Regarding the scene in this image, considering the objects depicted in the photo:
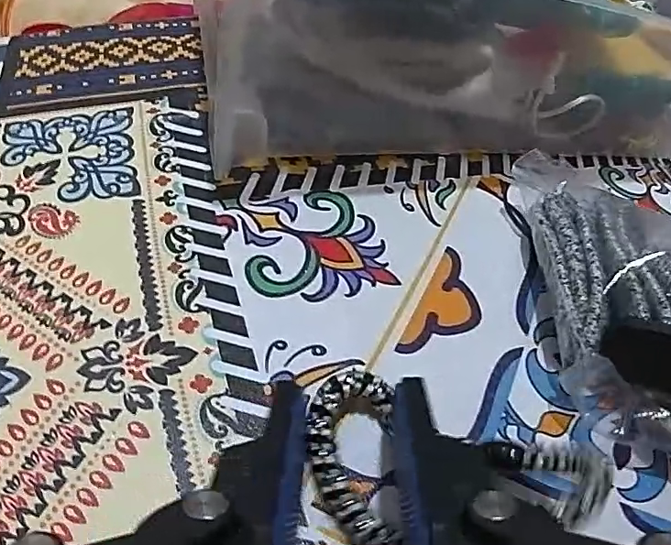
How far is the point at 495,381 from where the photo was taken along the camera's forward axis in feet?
0.48

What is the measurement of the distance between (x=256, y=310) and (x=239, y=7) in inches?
3.23

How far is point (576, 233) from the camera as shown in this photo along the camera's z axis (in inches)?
6.57

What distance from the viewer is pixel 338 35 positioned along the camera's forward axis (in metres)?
0.15

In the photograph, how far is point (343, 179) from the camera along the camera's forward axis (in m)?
0.19

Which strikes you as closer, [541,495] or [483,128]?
[541,495]

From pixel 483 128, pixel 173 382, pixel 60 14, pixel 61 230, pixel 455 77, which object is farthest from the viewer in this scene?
pixel 60 14

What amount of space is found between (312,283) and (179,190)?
0.182 ft

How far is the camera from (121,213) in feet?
0.55

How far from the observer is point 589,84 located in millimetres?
197

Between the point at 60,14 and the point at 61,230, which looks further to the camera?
the point at 60,14

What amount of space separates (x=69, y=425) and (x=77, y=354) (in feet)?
0.07

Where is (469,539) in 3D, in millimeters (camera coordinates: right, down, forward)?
(19, 39, 74)

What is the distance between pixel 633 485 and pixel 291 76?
0.15 metres

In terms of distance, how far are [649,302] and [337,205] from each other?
0.10 meters

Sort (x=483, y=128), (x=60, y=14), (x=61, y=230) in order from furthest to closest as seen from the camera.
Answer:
(x=60, y=14) → (x=483, y=128) → (x=61, y=230)

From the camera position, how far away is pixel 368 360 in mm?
146

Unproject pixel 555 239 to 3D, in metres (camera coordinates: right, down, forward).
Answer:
(0.069, -0.010, 0.169)

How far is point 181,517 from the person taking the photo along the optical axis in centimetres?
7.7

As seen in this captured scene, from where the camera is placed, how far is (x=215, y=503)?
3.13 inches

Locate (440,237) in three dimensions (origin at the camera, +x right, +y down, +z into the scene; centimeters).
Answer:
(3.4, -1.1, 18.2)

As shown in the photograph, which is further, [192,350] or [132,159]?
[132,159]
